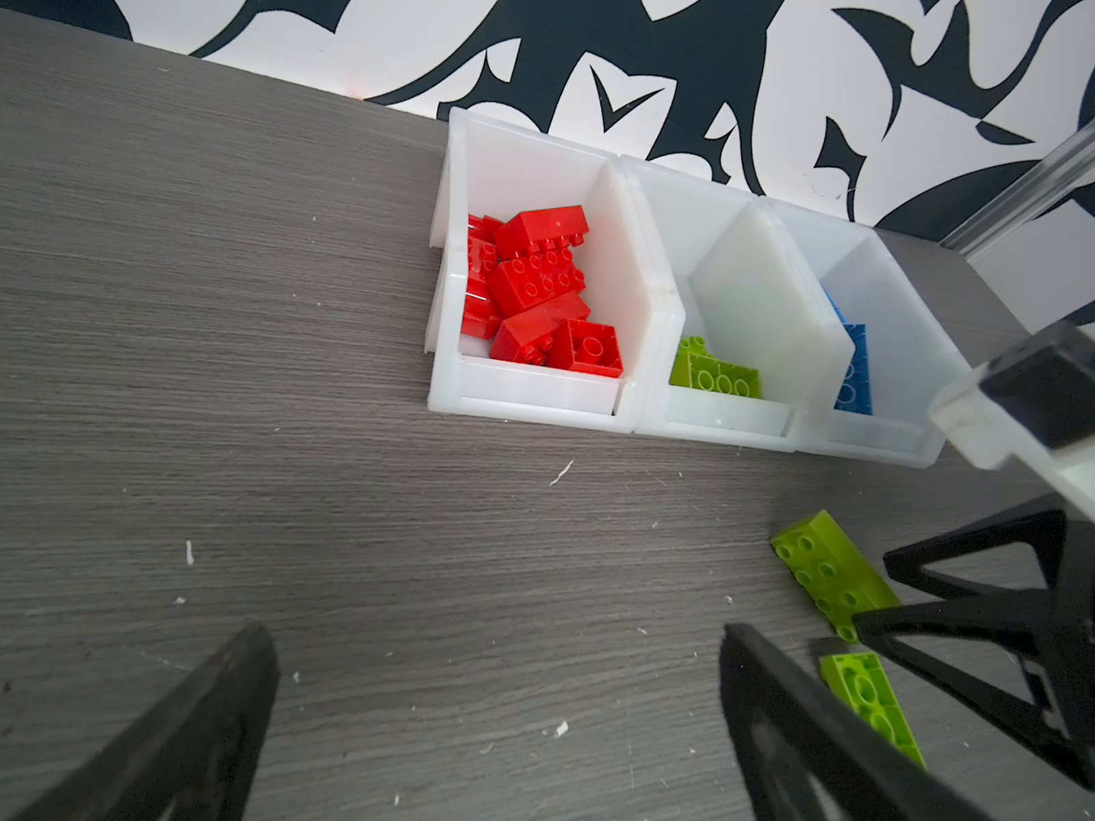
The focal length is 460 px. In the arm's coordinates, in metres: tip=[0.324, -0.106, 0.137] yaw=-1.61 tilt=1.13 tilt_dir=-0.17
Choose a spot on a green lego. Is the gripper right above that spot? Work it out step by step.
Green lego: at (815, 549)
Spot straight below the gripper: (404, 710)
Gap right in the image ≈ 0.222 m
Gap up in the image ≈ 0.073 m
Image right, in the arm's axes = (cos(yaw), sin(yaw)) = (cos(-1.61), sin(-1.61)) = (-0.039, -0.999)
Image up, in the arm's axes = (-sin(yaw), cos(yaw)) = (0.999, -0.039)
Move = gap right × image right + gap up × image up = 0.222 × (-0.039, -0.999) + 0.073 × (0.999, -0.039) = (0.064, -0.225) m
Target = tip + move = (0.324, -0.106) + (0.064, -0.225) = (0.388, -0.331) m
Distance to move = √(0.064² + (-0.225)²) = 0.234 m
Lined up (within 0.02 m)? 0.234 ≥ 0.02, so no
